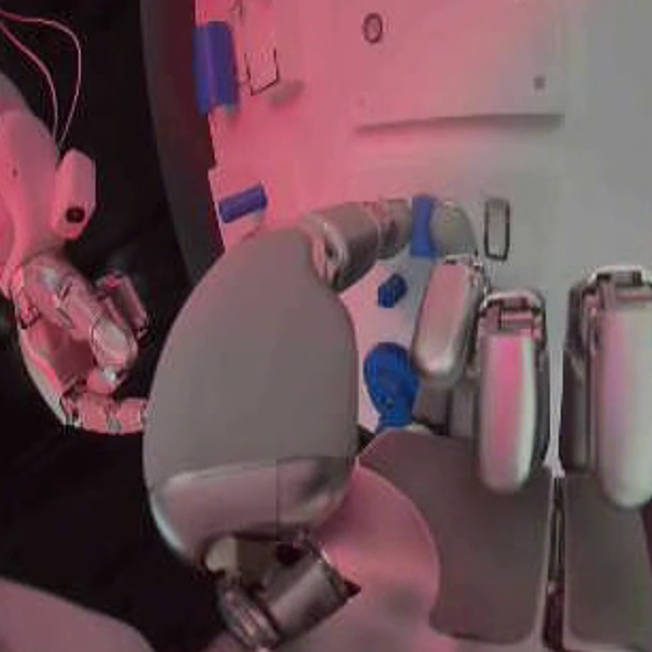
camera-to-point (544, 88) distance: 0.071 meters.
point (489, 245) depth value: 0.117 meters.
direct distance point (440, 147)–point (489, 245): 0.045 meters.
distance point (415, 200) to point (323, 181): 0.074 meters.
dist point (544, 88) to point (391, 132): 0.079 meters.
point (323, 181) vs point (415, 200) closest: Point (415, 200).
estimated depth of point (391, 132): 0.132 meters.
